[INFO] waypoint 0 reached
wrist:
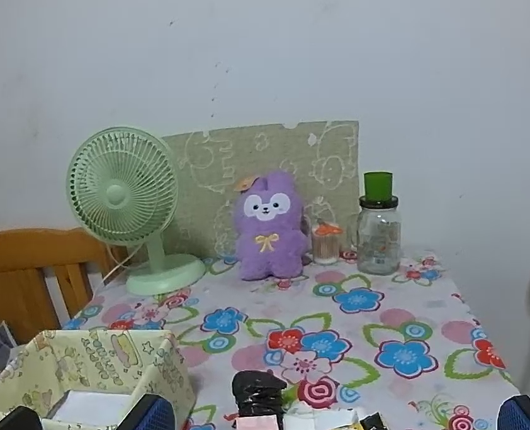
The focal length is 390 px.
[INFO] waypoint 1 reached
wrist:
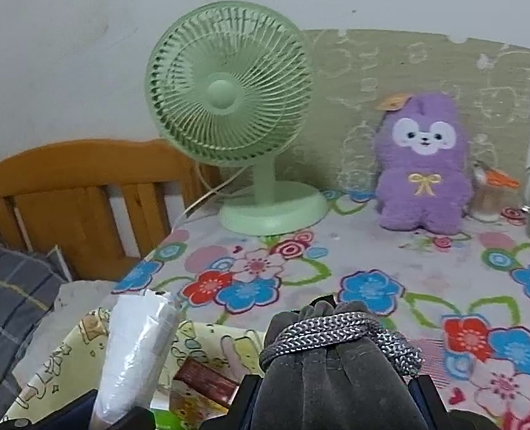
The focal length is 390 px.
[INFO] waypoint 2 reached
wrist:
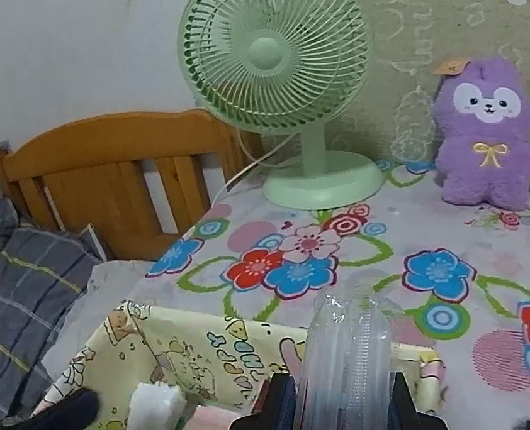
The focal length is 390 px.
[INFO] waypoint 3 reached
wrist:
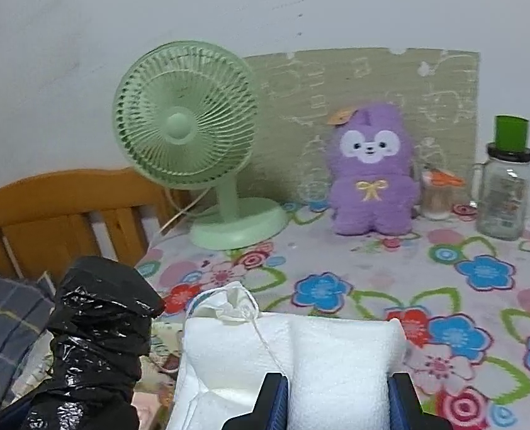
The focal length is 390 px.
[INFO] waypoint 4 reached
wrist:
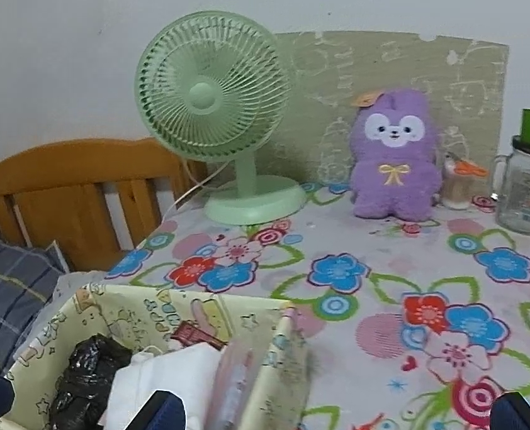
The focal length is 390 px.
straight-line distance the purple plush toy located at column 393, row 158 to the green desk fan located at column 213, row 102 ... 10.6 inches.
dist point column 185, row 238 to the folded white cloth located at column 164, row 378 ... 14.7 inches.
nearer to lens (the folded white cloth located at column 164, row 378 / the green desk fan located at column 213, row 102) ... The folded white cloth.
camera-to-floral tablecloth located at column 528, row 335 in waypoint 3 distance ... 12.8 inches.
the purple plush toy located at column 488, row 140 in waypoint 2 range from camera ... 16.5 inches.
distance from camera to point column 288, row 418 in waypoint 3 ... 4.1 inches.
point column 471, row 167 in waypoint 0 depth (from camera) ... 29.8 inches.
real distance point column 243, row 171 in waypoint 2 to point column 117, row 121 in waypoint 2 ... 12.5 inches.
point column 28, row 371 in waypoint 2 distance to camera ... 26.4 inches.
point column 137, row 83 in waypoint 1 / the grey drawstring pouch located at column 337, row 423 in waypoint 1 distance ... 30.5 inches.
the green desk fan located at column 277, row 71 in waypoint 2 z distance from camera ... 15.3 inches.
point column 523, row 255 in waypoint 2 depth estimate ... 13.6 inches.
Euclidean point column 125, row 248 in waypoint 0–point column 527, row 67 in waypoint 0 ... 40.3 inches.
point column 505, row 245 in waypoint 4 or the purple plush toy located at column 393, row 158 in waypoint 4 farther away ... The purple plush toy located at column 393, row 158 in waypoint 4.
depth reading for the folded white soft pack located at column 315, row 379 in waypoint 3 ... 4.3 inches.
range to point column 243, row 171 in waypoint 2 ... 27.0 inches.
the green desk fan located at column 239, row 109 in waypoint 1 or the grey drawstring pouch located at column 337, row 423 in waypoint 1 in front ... The grey drawstring pouch.
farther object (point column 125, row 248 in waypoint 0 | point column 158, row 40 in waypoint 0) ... Point column 125, row 248 in waypoint 0.
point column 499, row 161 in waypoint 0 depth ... 29.1 inches.
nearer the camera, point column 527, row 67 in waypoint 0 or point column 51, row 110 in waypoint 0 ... Point column 527, row 67 in waypoint 0.
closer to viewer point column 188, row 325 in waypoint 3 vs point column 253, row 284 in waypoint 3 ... Point column 188, row 325 in waypoint 3.
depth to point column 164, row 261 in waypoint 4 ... 21.1 inches.
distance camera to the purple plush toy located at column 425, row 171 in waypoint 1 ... 19.7 inches.
